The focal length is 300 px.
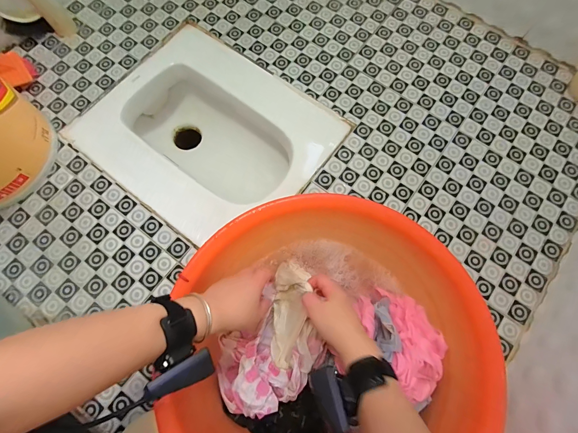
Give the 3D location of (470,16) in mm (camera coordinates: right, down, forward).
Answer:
(475, -525, 774)

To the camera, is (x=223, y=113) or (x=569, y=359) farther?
(x=223, y=113)

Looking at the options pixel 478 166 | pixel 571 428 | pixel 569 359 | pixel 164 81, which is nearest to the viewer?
pixel 571 428

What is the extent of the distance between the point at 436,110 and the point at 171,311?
2.280ft

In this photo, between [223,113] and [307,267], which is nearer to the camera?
[307,267]

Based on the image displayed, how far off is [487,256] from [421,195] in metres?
0.176

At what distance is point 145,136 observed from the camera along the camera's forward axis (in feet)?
2.640

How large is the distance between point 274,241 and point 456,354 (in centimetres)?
34.8

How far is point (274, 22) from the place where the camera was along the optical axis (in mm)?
766

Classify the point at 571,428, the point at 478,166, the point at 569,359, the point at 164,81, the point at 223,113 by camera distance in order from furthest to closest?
the point at 223,113, the point at 164,81, the point at 478,166, the point at 569,359, the point at 571,428

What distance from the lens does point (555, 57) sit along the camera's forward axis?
0.744m

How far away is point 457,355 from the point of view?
462mm

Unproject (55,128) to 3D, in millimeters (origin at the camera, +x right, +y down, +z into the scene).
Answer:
(-535, -201, 677)

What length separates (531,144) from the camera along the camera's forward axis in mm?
672

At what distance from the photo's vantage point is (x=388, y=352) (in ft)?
1.453

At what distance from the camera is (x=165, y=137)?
83.7 centimetres

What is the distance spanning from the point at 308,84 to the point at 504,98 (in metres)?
0.468

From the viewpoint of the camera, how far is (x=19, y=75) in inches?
27.06

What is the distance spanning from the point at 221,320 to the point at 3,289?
52.6cm

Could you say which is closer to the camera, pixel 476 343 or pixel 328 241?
pixel 476 343

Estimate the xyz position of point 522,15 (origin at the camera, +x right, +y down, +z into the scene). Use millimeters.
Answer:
(552, -477, 699)

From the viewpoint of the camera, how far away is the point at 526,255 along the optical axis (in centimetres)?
60.2

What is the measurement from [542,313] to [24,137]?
1.034 m
